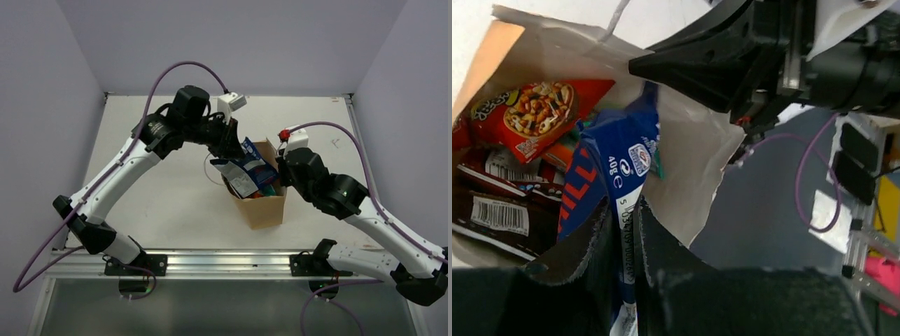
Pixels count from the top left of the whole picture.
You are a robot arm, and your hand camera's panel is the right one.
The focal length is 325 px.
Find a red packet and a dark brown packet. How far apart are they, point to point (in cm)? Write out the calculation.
Red packet: at (534, 110), depth ≈ 29.3 cm
Dark brown packet: at (497, 215), depth ≈ 24.1 cm
Gap across the image ≈ 8.3 cm
Depth gap = 29.3 - 24.1 = 5.2 cm
Distance = √(gap across the image² + depth gap²) = √(8.3² + 5.2²) = 9.8 cm
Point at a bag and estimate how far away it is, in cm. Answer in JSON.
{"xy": [693, 136], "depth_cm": 31.4}
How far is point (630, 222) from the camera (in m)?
0.103
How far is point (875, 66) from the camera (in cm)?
17.2
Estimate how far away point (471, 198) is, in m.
0.241
